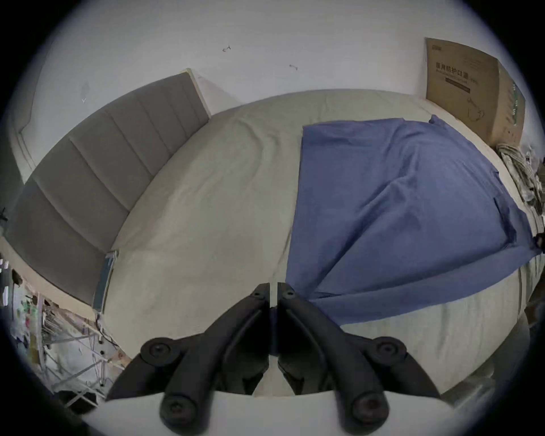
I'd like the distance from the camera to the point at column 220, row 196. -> 28.6 centimetres.
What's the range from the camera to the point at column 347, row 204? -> 20.8 centimetres.
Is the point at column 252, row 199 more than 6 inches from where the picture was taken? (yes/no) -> Yes.
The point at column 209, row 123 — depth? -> 73.0 centimetres.
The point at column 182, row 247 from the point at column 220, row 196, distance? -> 11.5 centimetres.
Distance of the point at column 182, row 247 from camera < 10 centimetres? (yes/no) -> No.
